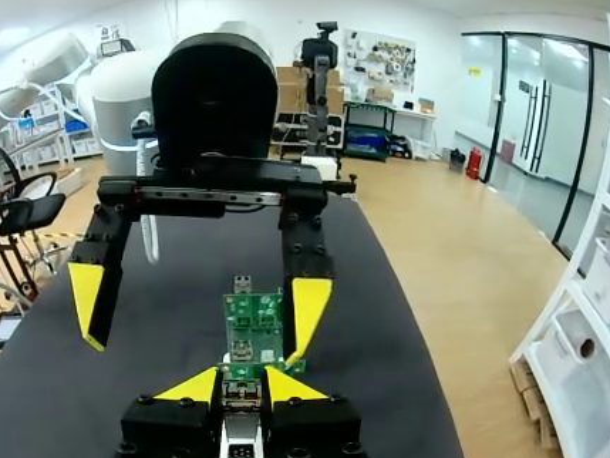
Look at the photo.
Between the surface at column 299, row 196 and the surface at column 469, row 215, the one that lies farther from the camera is the surface at column 469, row 215.
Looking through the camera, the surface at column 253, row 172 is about 17 centimetres away.
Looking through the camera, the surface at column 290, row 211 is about 17 centimetres away.
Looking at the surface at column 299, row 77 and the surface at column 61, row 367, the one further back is the surface at column 299, row 77.
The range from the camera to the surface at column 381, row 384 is 34 centimetres.
